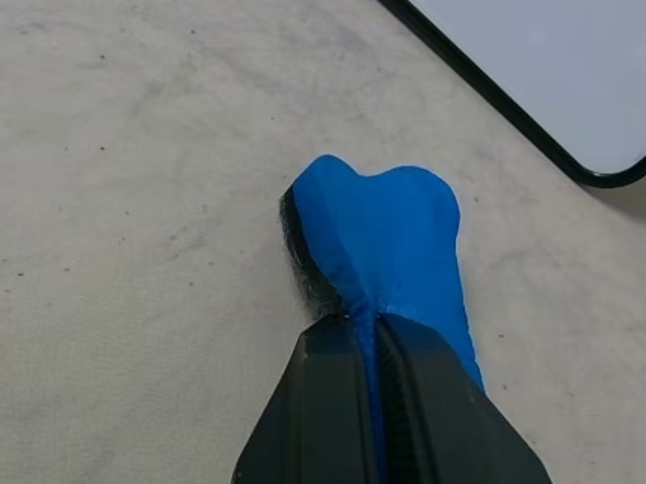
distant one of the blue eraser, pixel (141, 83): Pixel (141, 83)
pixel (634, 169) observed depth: 0.18 metres
